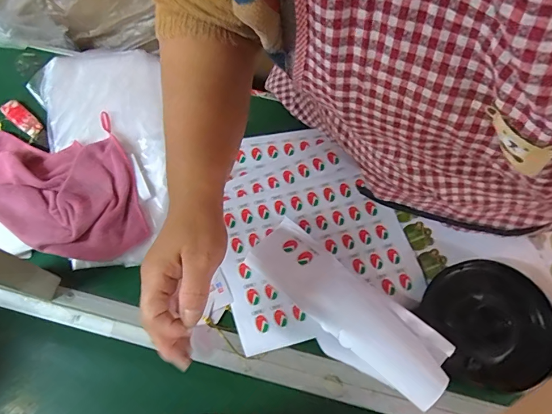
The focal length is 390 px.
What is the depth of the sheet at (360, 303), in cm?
42.9
